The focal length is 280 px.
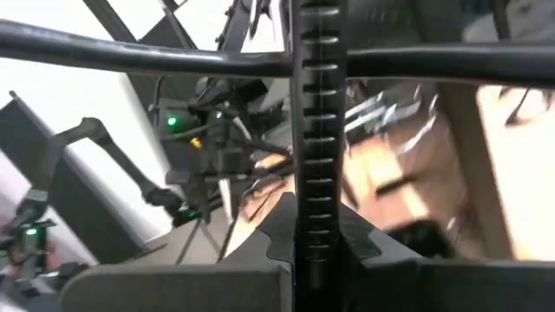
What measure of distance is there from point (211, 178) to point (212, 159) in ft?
0.12

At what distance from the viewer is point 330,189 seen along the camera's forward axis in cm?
7.2

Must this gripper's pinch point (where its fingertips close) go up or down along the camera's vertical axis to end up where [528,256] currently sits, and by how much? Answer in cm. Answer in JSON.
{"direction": "down", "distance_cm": 9.6}

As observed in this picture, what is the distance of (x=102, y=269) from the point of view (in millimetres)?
35

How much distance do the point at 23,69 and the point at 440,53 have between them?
11.644ft

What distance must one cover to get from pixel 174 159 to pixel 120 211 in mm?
790

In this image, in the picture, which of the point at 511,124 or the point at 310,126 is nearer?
the point at 310,126

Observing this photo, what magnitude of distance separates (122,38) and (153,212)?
2.79m

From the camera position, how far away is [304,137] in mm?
69

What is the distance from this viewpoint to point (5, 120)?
8.244 feet

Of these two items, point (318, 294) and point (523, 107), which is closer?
point (318, 294)

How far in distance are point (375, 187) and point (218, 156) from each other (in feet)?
1.00

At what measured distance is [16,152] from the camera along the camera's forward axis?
2563mm

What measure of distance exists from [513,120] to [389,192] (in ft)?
0.83

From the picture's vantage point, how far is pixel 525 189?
1.255 ft

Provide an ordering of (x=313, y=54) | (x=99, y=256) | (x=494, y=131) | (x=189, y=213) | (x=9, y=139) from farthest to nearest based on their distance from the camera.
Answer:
1. (x=99, y=256)
2. (x=9, y=139)
3. (x=189, y=213)
4. (x=494, y=131)
5. (x=313, y=54)

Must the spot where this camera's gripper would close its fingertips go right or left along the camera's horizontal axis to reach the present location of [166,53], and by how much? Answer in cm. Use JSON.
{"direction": "left", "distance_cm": 4.0}

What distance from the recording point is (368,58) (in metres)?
0.06

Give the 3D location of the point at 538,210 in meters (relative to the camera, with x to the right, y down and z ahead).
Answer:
(0.322, 0.068, 0.352)

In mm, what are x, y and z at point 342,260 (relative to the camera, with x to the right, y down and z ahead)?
(15, 26, 70)

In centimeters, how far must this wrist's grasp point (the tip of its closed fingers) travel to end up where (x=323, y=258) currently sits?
3.5

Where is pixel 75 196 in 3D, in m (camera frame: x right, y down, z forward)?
(-2.022, 0.394, 2.732)

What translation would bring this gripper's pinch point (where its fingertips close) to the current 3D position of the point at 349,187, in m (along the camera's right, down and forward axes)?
(0.129, 0.048, 0.485)

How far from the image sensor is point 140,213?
9.900ft

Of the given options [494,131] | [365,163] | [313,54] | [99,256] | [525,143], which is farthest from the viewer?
[99,256]

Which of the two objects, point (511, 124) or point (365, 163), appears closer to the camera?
point (511, 124)

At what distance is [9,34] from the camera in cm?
5.8
